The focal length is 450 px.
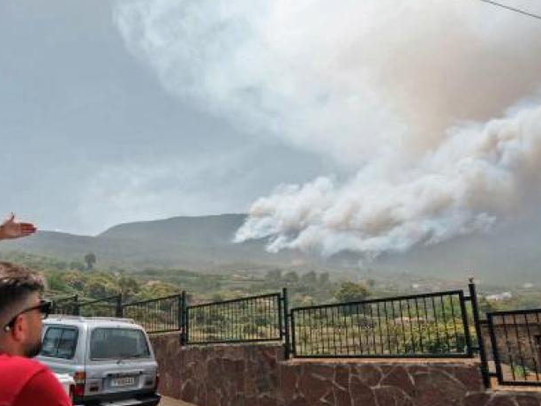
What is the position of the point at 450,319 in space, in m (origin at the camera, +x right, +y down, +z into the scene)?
(2.84, 1.90, 7.65)

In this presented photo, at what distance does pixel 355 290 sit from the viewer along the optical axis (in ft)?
149

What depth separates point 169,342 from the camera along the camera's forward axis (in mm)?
11007

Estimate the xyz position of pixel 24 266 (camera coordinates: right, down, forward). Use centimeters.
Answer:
(-77, 20, 132)

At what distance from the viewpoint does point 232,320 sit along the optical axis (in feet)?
32.4

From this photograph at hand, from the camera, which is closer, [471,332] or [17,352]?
[17,352]

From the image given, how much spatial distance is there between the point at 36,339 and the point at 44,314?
101mm

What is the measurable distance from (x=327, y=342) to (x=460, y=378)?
248cm

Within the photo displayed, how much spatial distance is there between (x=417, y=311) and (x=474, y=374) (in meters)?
1.09

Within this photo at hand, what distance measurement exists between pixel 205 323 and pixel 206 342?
1.81 ft

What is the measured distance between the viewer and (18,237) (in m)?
2.45

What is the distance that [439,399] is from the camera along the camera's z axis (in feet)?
20.1

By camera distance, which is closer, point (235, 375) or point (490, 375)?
point (490, 375)

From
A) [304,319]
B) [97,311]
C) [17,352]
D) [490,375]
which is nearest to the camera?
[17,352]

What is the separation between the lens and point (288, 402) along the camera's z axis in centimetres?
786

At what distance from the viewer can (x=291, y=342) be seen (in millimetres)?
8336

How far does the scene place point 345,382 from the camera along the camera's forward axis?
23.5 feet

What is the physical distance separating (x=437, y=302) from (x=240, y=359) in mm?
3831

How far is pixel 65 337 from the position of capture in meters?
6.51

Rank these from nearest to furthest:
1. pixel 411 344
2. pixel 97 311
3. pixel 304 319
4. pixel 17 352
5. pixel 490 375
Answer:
pixel 17 352
pixel 490 375
pixel 411 344
pixel 304 319
pixel 97 311

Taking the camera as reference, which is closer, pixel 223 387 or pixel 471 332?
pixel 471 332

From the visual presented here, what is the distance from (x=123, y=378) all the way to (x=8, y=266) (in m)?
6.01

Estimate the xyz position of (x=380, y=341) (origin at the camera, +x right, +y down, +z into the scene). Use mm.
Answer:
(1694, 2207, 7401)
